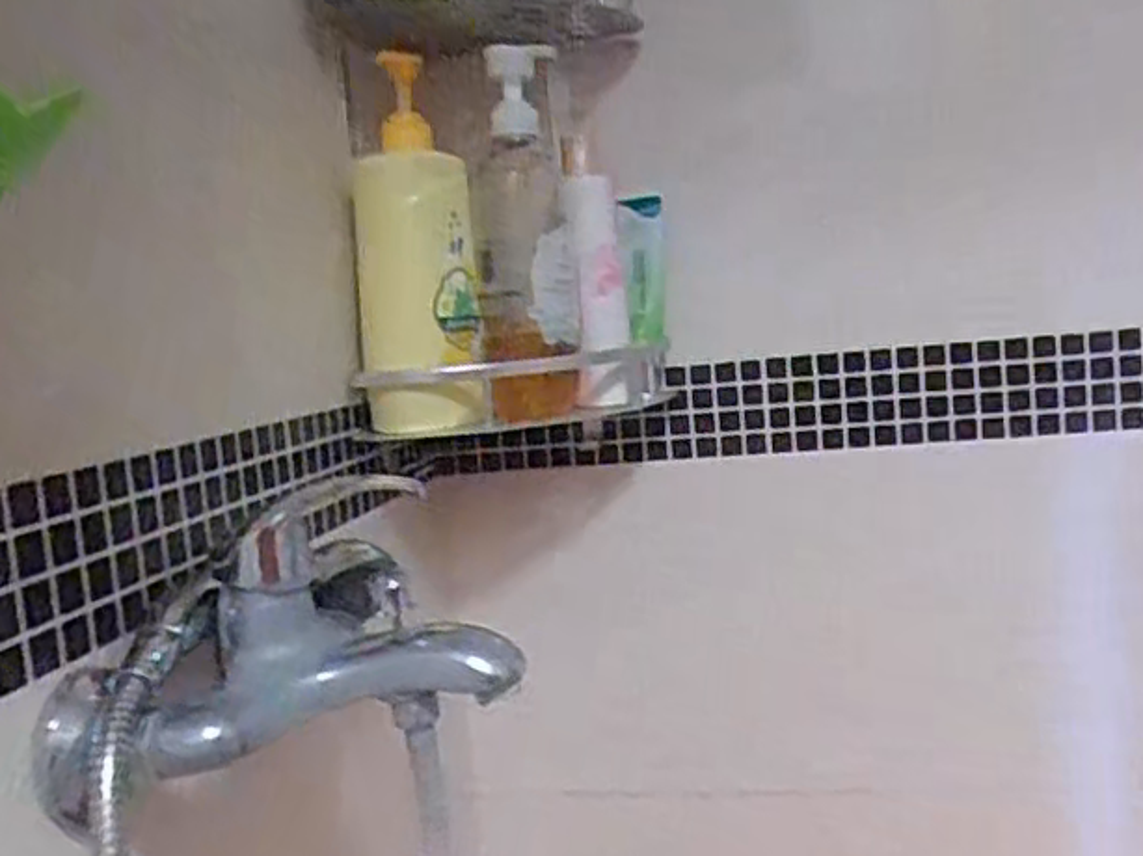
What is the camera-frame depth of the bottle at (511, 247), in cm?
81.5
